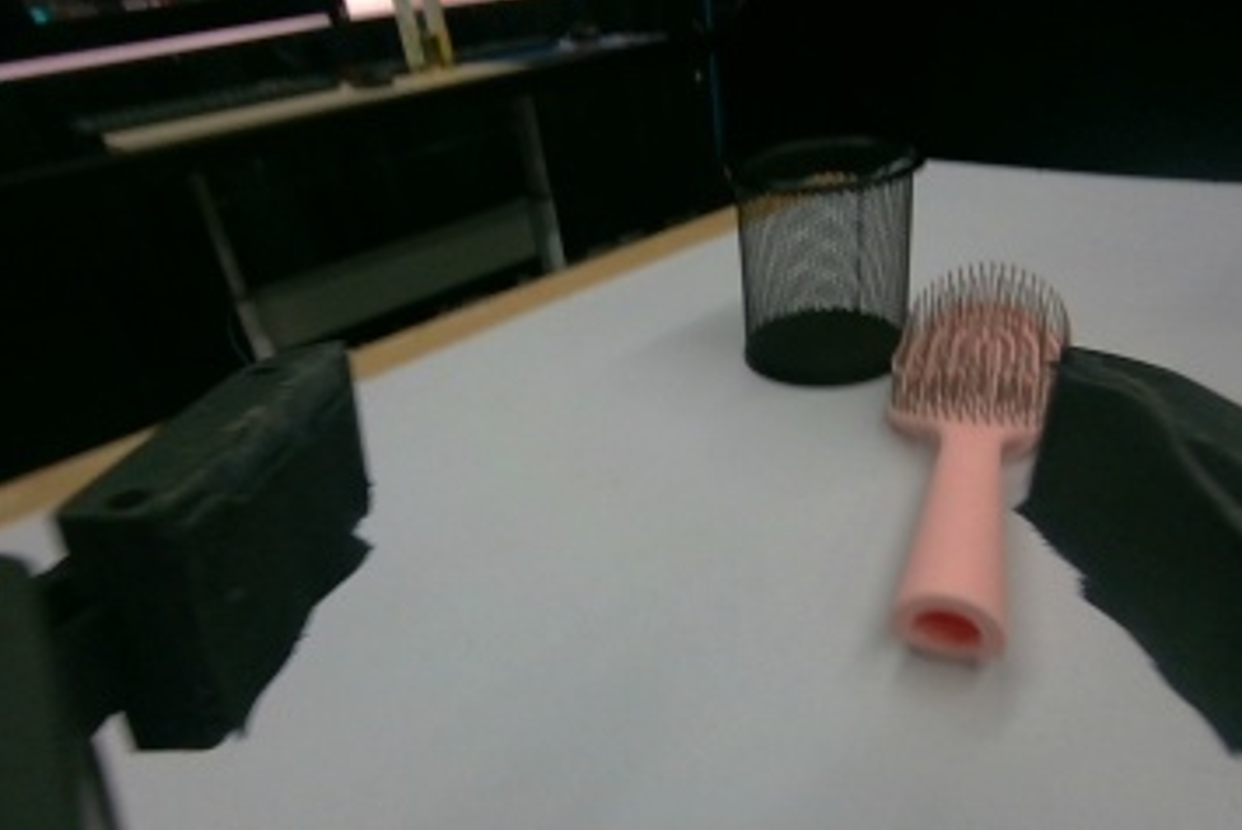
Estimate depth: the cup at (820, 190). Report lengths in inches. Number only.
12.6

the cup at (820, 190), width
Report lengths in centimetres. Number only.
7.6

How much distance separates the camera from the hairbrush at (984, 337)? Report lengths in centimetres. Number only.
34.2

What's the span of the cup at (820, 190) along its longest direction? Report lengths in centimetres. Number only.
12.5

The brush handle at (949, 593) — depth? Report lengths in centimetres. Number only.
20.6

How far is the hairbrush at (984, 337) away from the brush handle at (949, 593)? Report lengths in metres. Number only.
0.174

